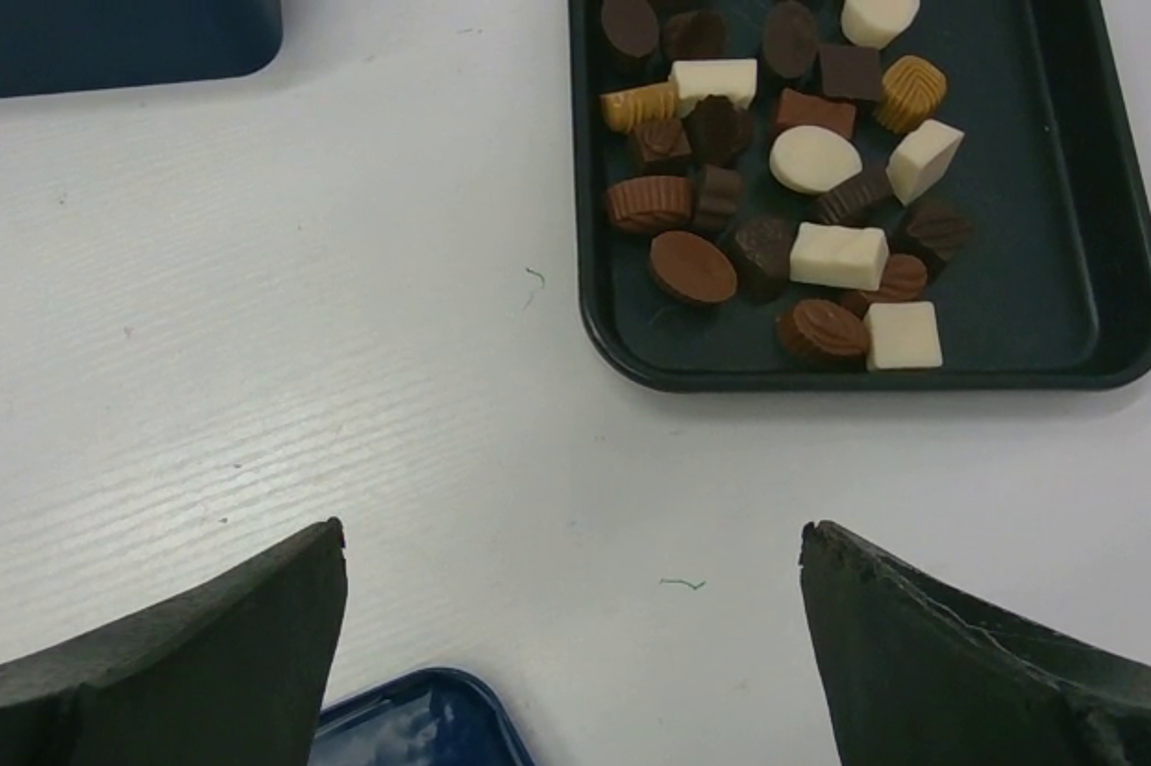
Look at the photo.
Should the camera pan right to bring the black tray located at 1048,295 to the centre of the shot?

yes

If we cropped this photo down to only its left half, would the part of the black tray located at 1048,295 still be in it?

no

